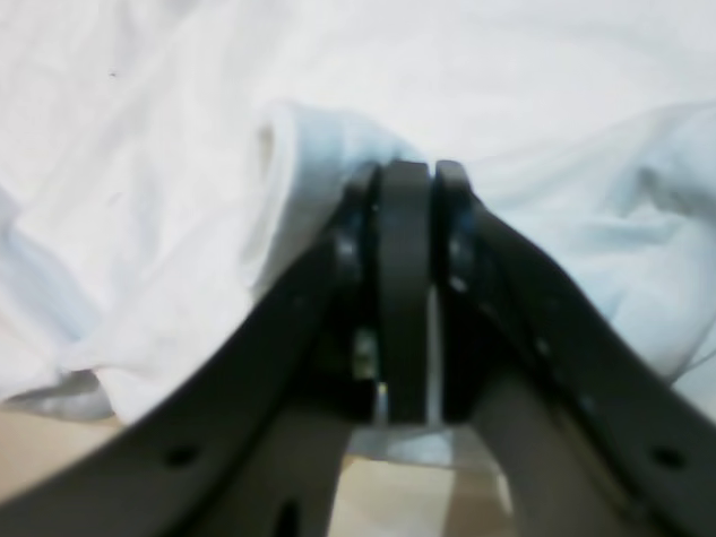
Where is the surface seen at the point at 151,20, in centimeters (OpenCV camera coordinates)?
(-10.7, -13.1, 34.2)

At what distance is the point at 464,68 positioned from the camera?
247 mm

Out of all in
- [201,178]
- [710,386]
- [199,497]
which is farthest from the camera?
[201,178]

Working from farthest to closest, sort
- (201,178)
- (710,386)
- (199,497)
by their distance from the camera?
(201,178) → (710,386) → (199,497)

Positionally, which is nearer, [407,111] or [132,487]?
[132,487]

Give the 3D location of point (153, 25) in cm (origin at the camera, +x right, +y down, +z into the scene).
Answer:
(-10.5, -12.8, 34.1)

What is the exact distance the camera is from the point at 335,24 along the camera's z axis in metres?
0.28

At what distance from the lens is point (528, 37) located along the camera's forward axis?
0.778ft

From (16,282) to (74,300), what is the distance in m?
0.04

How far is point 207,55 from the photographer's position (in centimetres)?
31.5

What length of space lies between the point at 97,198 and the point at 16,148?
0.246ft

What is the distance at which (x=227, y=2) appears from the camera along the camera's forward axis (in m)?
0.32

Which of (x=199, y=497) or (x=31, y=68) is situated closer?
(x=199, y=497)

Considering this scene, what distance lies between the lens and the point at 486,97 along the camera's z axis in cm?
24.0

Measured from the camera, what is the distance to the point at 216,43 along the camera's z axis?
12.33 inches

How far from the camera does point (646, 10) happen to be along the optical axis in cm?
21.9

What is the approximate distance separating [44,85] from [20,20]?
0.183 feet

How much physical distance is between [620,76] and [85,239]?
26.0 cm

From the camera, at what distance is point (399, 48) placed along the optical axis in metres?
0.26

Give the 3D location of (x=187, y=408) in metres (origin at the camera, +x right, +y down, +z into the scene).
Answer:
(-0.017, 0.014, 0.069)

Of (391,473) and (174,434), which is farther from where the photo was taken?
(391,473)

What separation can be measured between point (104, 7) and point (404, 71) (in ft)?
0.64

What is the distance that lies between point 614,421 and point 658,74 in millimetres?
196
